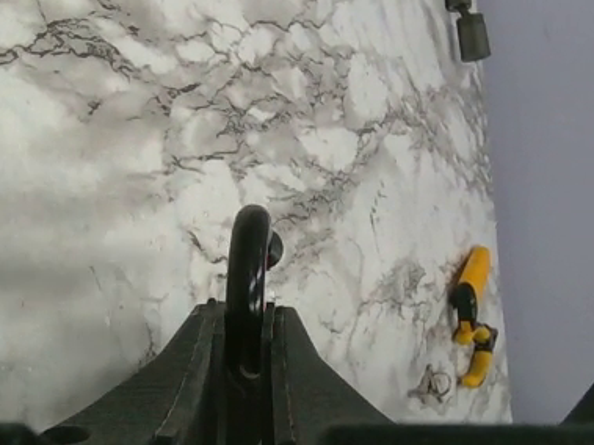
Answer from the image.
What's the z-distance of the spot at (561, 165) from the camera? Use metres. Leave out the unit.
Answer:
0.731
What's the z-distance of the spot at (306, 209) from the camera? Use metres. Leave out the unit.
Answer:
0.313
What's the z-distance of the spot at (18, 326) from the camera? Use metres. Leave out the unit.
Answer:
0.160
